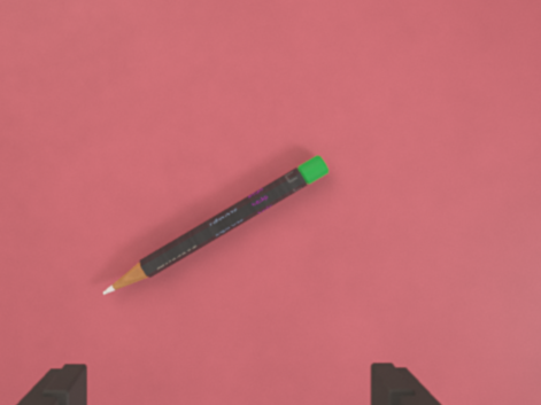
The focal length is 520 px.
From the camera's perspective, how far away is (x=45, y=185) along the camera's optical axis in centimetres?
24.5

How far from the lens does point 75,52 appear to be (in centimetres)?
23.7

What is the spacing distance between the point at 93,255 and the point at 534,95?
22.9 centimetres

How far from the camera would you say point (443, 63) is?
0.251 meters

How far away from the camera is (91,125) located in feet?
0.797

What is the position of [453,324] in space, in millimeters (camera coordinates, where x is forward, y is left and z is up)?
(269, -90, -60)

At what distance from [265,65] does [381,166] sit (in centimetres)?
7.5

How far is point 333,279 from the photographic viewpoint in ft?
0.859

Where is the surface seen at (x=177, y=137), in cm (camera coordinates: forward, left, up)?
(24.7, 4.5, 3.2)

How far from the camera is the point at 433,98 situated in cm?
25.3

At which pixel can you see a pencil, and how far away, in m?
(224, 222), 0.244 m

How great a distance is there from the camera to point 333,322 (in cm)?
26.5

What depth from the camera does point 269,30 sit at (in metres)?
0.242
